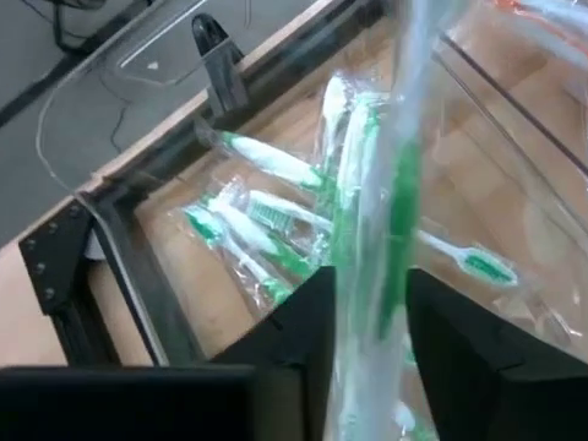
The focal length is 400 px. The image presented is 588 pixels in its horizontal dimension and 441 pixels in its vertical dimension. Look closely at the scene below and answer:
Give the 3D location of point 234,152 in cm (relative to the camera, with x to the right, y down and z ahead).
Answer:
(-3.7, -4.3, 25.7)

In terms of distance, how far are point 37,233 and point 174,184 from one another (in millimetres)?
101

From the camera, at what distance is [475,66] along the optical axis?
230 mm

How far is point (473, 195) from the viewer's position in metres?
0.218

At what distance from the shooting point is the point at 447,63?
0.238 metres

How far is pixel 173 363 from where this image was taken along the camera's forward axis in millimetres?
234

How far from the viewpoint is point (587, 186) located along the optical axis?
7.67 inches

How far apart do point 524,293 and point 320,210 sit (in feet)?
0.389

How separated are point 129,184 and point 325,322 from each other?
238 mm

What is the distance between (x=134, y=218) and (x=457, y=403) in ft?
0.858

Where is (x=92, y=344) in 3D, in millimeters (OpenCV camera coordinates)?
(-126, 79, 262)

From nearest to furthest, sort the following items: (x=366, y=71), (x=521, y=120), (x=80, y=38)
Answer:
(x=521, y=120) < (x=366, y=71) < (x=80, y=38)

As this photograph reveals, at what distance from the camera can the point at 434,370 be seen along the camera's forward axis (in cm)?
7.7

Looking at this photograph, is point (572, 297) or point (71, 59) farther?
point (71, 59)

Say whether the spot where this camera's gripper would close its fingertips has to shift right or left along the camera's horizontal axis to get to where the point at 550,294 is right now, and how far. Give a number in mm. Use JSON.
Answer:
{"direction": "right", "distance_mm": 113}

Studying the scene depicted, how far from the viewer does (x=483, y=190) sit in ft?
0.711

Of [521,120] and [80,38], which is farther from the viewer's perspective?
[80,38]

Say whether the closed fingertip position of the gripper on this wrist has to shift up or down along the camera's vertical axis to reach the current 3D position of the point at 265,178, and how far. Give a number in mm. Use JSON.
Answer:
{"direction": "up", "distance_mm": 45}

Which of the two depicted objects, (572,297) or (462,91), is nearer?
(572,297)

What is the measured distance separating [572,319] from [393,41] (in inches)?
7.65

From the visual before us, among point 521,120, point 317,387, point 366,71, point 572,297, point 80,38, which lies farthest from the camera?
point 80,38

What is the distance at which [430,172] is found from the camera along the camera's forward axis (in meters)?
0.228

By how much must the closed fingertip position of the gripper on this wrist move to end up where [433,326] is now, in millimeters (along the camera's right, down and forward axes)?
(6, 1, -31)

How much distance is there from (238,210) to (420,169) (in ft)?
0.360

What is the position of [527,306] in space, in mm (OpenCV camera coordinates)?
(123, 46, 197)

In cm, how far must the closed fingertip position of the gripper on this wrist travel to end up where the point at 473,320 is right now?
3.8

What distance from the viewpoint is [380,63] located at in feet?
0.823
